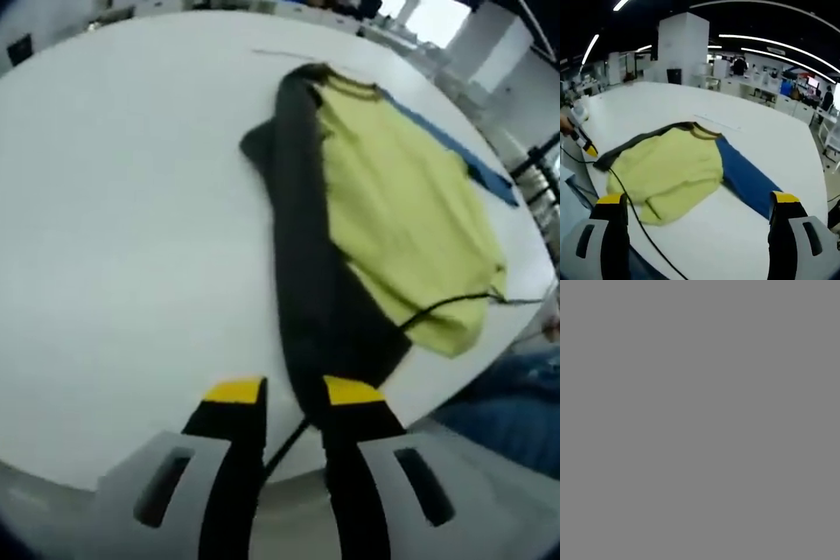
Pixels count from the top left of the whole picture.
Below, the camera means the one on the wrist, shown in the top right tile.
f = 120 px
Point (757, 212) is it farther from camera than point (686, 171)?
No
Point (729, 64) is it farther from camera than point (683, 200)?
Yes
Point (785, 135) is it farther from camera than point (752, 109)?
No
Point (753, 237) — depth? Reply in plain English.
The scene depth at point (753, 237) is 18.9 cm.
